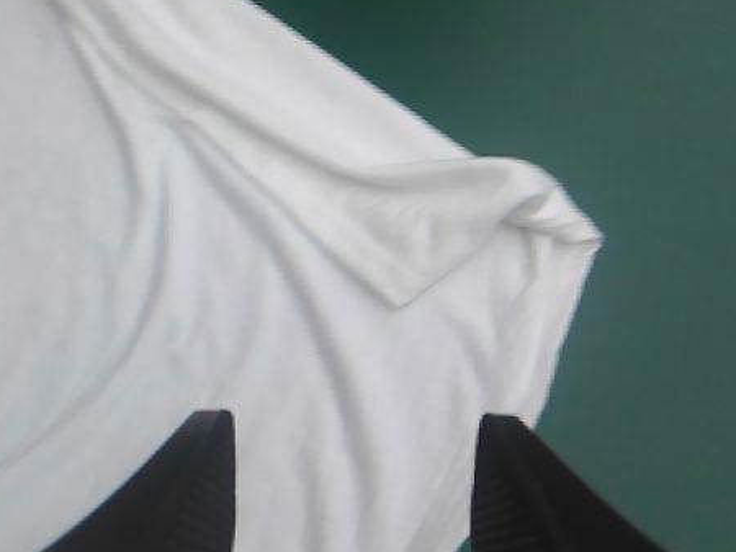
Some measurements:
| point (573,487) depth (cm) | 9.7 |
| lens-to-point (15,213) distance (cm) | 44.5 |
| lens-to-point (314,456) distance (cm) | 39.7 |
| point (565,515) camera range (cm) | 9.0 |
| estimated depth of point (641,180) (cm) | 44.2 |
